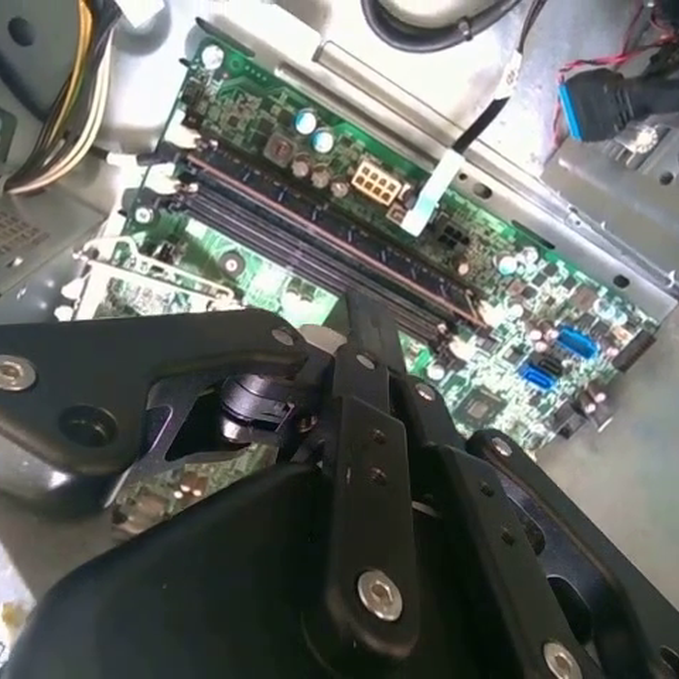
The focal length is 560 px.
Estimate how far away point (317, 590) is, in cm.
6.2
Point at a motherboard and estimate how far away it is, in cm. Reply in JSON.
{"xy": [275, 208], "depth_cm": 21.4}
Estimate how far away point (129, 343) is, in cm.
8.7
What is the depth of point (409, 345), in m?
0.276
